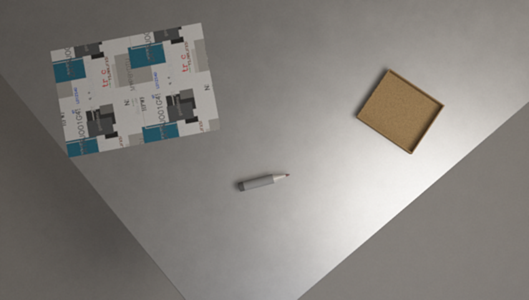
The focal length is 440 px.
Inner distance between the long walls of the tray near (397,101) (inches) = 4.2 inches
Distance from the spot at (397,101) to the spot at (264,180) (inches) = 11.6 inches
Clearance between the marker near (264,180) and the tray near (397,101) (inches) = 6.5 inches
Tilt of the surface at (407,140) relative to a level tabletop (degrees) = 0°
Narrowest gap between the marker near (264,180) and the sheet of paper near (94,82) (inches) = 4.3 inches
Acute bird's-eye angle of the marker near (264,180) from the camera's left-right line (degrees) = 14°
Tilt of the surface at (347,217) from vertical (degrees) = 90°
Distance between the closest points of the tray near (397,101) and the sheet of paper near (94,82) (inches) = 10.2 inches
